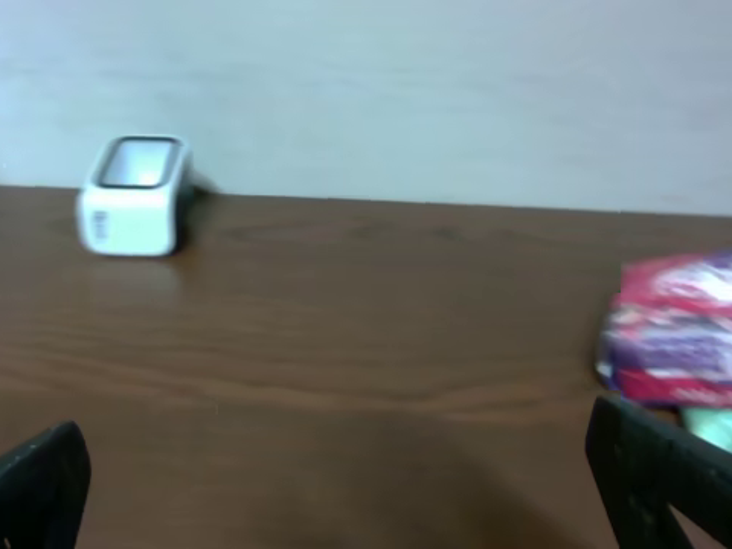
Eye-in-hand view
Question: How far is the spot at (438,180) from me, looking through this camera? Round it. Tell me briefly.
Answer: It's 60 cm away.

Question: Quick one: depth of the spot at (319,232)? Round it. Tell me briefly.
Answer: Maybe 54 cm.

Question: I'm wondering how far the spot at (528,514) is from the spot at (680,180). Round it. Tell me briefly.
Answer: The distance is about 49 cm.

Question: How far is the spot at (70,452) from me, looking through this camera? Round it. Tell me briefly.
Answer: 8 cm from the camera.

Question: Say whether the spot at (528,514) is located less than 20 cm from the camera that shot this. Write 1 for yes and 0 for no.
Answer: 0

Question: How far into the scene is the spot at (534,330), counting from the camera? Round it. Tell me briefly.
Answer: It's 41 cm away.

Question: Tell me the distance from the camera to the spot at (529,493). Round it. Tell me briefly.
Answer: Maybe 28 cm.

